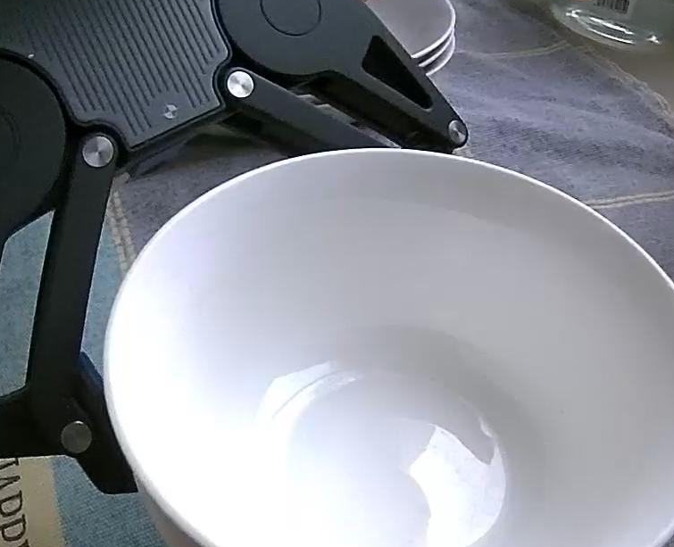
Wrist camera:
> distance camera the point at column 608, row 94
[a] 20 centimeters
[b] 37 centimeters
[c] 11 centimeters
b
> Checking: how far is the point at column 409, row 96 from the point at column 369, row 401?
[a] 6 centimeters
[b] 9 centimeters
b
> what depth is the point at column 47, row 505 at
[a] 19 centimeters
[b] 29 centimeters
a
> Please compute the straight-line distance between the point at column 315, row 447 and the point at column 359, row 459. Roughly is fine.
1 centimeter
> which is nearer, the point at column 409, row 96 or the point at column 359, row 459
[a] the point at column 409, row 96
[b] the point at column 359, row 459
b
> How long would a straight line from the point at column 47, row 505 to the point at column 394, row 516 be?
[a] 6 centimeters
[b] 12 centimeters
b
